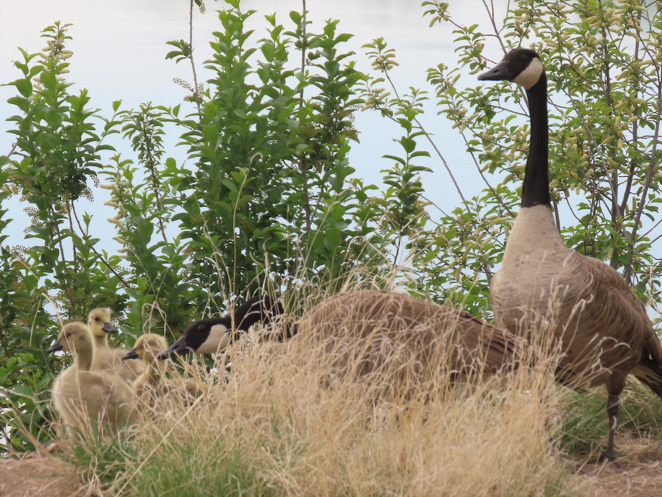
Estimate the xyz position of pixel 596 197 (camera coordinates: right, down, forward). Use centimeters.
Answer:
(273, -52, 1814)

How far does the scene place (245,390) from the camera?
28.3ft

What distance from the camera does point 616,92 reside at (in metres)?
18.1

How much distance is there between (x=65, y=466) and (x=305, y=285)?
8.38ft

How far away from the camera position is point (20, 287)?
13.8m

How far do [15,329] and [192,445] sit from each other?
610 centimetres

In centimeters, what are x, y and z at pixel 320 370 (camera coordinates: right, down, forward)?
(-5, 61, 886)

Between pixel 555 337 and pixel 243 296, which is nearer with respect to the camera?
pixel 555 337

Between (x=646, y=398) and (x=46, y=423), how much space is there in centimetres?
446

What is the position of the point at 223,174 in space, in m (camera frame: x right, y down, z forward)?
(-0.84, -0.58, 13.81)

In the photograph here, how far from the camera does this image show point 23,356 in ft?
44.0

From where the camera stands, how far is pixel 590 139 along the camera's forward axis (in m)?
17.6

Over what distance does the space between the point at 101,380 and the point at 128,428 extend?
1.37 metres

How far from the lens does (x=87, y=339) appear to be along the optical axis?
11.0 metres

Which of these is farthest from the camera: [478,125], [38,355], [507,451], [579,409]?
[478,125]

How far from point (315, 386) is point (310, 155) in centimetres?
677

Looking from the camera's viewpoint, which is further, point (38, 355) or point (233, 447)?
point (38, 355)

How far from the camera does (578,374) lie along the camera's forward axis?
32.1ft

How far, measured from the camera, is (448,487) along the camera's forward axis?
6.89 m

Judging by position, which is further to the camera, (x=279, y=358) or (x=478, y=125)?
(x=478, y=125)

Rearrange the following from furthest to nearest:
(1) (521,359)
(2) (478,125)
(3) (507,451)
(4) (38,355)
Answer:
(2) (478,125)
(4) (38,355)
(1) (521,359)
(3) (507,451)

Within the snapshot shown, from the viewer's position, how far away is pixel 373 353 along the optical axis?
31.4 ft

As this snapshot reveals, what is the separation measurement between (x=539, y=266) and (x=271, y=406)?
234 cm
